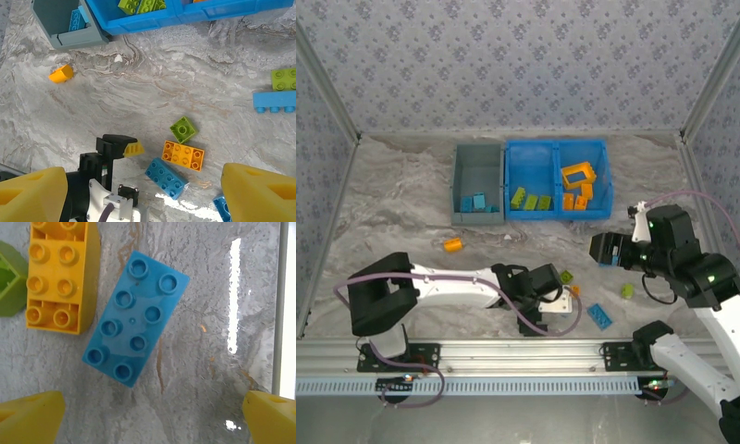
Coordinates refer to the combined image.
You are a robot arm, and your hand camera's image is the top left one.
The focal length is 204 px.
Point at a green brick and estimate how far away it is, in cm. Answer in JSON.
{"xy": [290, 78], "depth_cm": 25.9}
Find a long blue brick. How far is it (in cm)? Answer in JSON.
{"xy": [280, 100], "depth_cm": 25.0}
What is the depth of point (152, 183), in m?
0.348
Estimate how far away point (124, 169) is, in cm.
38.0
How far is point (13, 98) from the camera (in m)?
0.614
